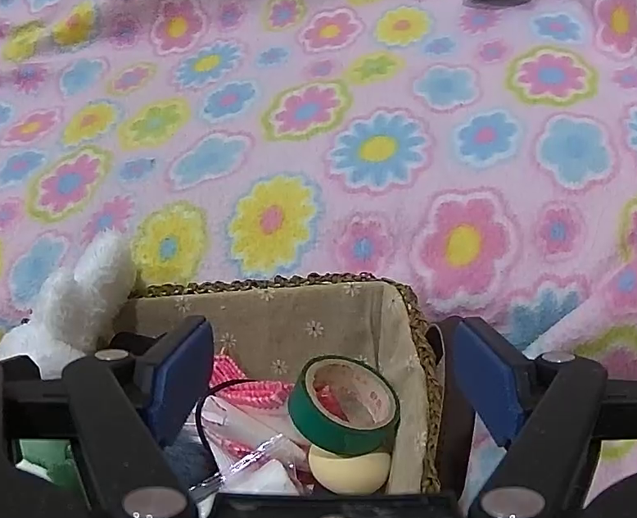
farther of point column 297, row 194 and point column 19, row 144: Point column 19, row 144
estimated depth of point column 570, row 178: 13.1 in
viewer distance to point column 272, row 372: 13.7 in
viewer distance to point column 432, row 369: 10.3 in
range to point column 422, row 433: 9.1 in
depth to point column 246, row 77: 19.8 in
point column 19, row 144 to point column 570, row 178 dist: 17.5 in
